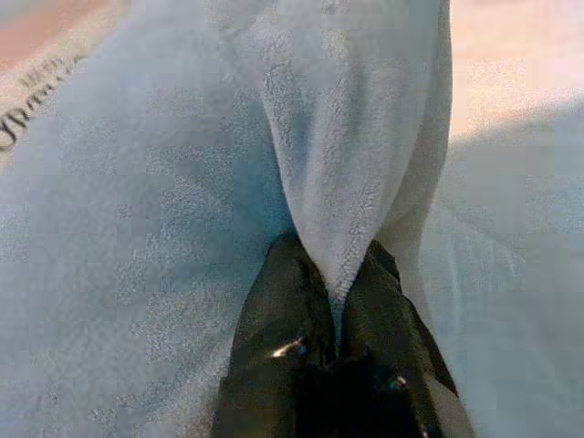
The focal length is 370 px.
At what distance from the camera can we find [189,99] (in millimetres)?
87

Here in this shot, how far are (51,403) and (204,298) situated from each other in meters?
0.03

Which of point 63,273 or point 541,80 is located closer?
point 63,273

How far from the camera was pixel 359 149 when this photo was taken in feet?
0.24

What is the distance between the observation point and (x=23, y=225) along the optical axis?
3.25 inches

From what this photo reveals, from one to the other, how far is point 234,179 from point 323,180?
0.02 m

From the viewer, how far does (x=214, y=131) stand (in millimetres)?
86

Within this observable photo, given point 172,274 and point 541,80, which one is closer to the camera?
point 172,274

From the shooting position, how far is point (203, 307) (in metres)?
0.08

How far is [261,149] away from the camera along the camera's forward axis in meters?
0.09

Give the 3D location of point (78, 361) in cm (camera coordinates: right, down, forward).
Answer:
(-4.3, 3.0, 7.4)

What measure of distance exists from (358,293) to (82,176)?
0.07 m

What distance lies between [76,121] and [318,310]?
77 mm

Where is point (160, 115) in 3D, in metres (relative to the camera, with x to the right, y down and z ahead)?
(-0.031, -0.024, 0.087)

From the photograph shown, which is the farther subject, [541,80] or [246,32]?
[541,80]

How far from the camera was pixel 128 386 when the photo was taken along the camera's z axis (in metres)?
0.07

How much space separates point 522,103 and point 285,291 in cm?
29.8

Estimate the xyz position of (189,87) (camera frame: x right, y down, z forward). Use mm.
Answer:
(-25, -31, 88)

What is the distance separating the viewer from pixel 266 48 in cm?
8.3

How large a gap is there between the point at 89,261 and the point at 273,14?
7.0 cm

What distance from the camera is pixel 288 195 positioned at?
0.267 ft
